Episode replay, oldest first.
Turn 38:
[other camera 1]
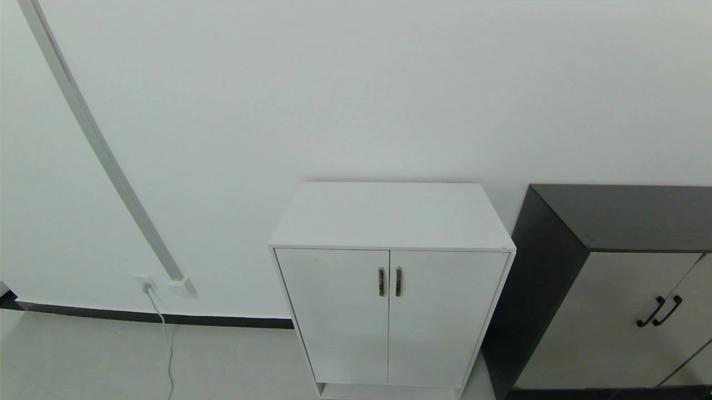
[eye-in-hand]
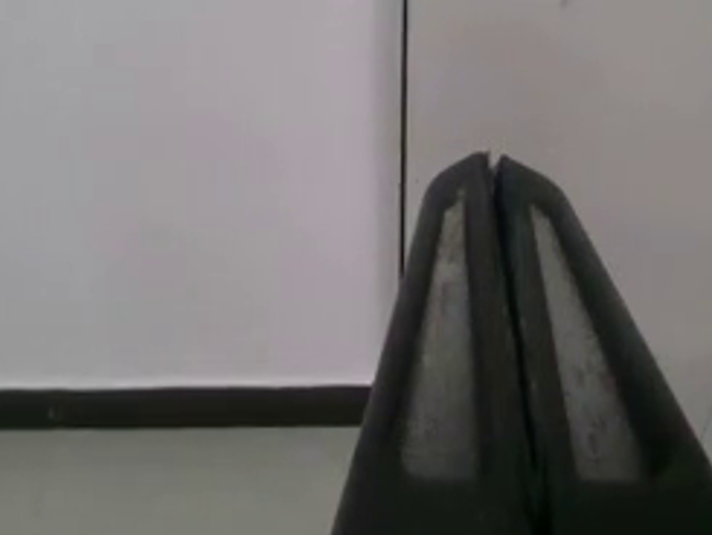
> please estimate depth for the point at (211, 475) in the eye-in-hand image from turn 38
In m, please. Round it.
1.3
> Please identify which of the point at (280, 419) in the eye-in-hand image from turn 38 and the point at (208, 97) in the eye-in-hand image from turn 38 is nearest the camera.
point at (208, 97) in the eye-in-hand image from turn 38
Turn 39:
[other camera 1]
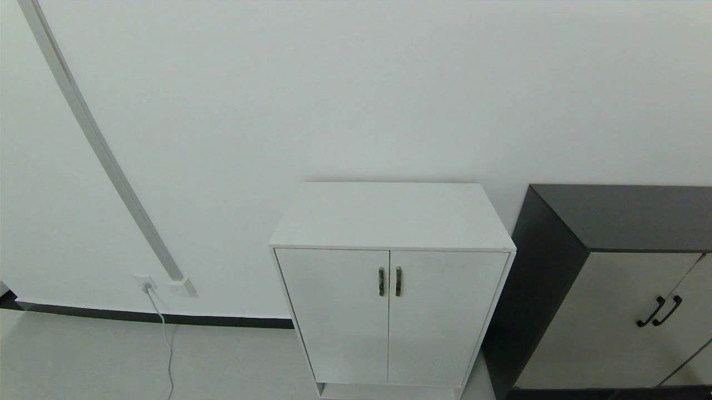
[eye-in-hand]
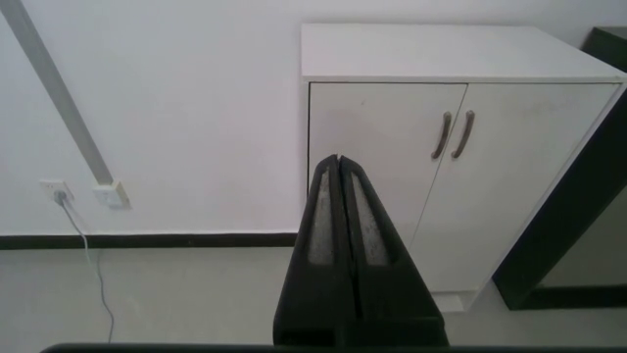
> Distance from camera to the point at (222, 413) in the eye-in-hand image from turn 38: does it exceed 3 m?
No
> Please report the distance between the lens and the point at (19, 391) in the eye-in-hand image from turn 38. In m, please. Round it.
1.3
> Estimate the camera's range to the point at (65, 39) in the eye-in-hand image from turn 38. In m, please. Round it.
0.9
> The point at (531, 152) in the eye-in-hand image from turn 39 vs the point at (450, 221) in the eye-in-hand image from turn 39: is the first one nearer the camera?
Yes
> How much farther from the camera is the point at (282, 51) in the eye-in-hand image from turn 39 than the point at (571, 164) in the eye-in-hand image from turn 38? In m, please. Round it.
0.2
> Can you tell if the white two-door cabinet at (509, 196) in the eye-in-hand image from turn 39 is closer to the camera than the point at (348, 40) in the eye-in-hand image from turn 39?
No
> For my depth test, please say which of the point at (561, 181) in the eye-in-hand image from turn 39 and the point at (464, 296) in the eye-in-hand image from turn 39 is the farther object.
point at (464, 296) in the eye-in-hand image from turn 39
